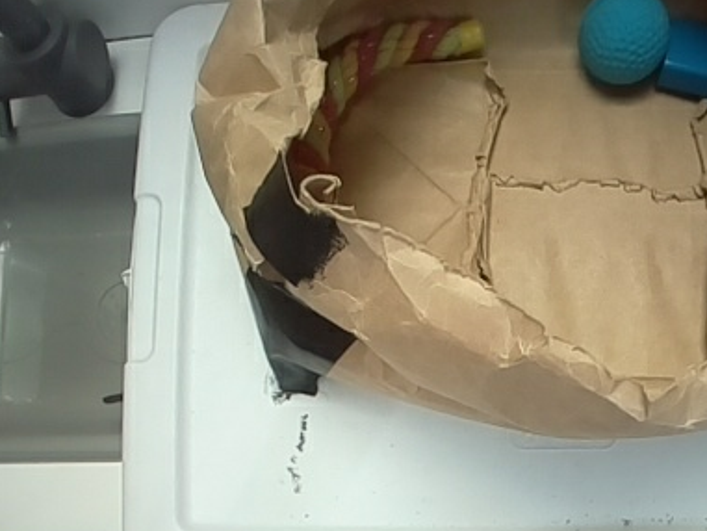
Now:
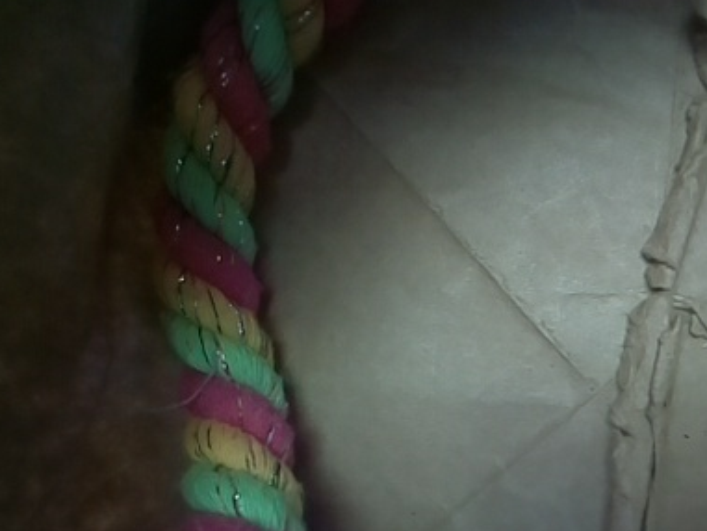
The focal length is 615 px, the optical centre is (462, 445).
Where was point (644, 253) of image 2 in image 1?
[475, 156]
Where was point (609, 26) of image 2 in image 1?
[458, 84]
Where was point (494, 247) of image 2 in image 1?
[420, 159]
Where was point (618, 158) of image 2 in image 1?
[464, 127]
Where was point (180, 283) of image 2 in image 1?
[303, 165]
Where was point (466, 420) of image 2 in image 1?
[412, 221]
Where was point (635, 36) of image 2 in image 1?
[468, 87]
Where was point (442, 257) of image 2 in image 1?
[401, 163]
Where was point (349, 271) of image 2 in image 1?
[365, 170]
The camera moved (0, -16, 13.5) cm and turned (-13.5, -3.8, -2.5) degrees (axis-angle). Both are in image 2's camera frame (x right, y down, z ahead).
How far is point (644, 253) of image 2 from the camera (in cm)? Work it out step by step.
Same point in image 1: (475, 156)
Lens distortion: small
With the camera's turn undone = (475, 156) rotated by (13.5, 3.8, 2.5) degrees = (540, -47)
Parallax in y = -47 − 253 = -300 px
Pixels from centre = -47 − 445 = -492 px
Depth = (focal length × move down − pixels from centre × move ahead) ÷ parallax = (615 × (-16) − (-492) × 13.5) ÷ (-300) = (-9840 − (-6642)) ÷ (-300) = -3198 ÷ (-300) = 10.7 cm
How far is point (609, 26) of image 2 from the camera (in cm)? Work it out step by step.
Same point in image 1: (458, 84)
Lens distortion: too large to triangulate
Depth by eye ≈ 9.8 cm
